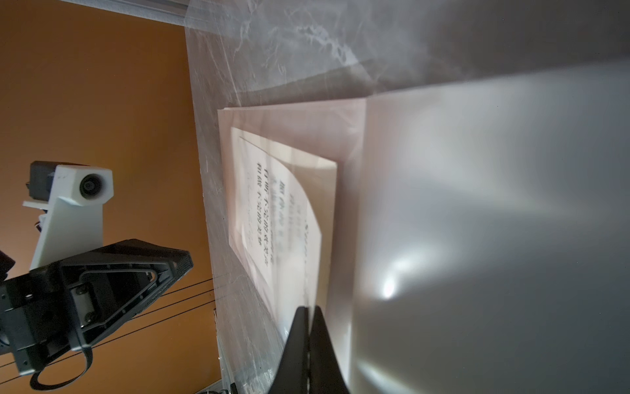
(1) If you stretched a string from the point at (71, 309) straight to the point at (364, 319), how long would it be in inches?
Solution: 8.6 in
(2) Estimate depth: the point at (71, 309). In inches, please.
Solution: 6.6 in
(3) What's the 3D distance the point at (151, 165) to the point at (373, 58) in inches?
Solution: 21.9 in
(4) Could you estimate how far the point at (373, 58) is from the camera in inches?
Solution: 3.1 in
